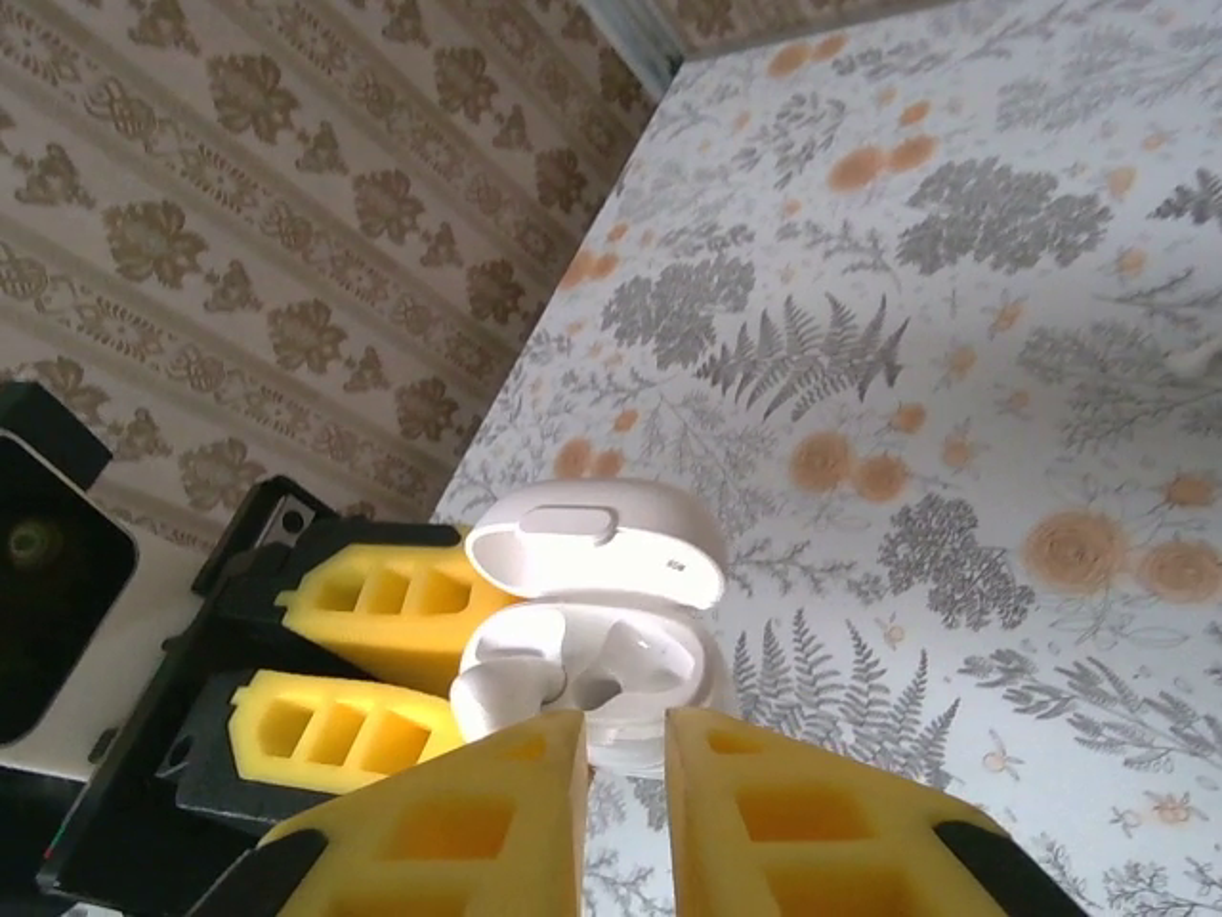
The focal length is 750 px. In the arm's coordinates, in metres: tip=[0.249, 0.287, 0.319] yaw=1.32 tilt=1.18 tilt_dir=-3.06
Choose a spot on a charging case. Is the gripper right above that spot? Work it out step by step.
Charging case: pixel (613, 562)
Going straight down, the gripper lands at: (1101, 900)
Error right in the picture ≈ -0.004 m
Error up in the picture ≈ 0.029 m
Picture right, in the arm's axes = (cos(yaw), sin(yaw)) = (cos(1.32), sin(1.32)) = (0.248, 0.969)
Picture up, in the arm's axes = (-sin(yaw), cos(yaw)) = (-0.969, 0.248)
Move = error right × picture right + error up × picture up = -0.004 × (0.248, 0.969) + 0.029 × (-0.969, 0.248) = (-0.029, 0.003) m
Goal = tip + move = (0.249, 0.287) + (-0.029, 0.003) = (0.220, 0.290) m
Distance to move = √((-0.029)² + 0.003²) = 0.029 m
Lined up (within 0.02 m)? 0.029 ≥ 0.02, so no
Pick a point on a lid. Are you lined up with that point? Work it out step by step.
Lid: pixel (554, 539)
Going straight down, the gripper lands at: (1101, 900)
Error right in the picture ≈ -0.010 m
Error up in the picture ≈ 0.031 m
Picture right, in the arm's axes = (cos(yaw), sin(yaw)) = (cos(1.32), sin(1.32)) = (0.248, 0.969)
Picture up, in the arm's axes = (-sin(yaw), cos(yaw)) = (-0.969, 0.248)
Move = error right × picture right + error up × picture up = -0.010 × (0.248, 0.969) + 0.031 × (-0.969, 0.248) = (-0.033, -0.002) m
Goal = tip + move = (0.249, 0.287) + (-0.033, -0.002) = (0.216, 0.285) m
Distance to move = √((-0.033)² + (-0.002)²) = 0.033 m
Lined up (within 0.02 m)? 0.033 ≥ 0.02, so no
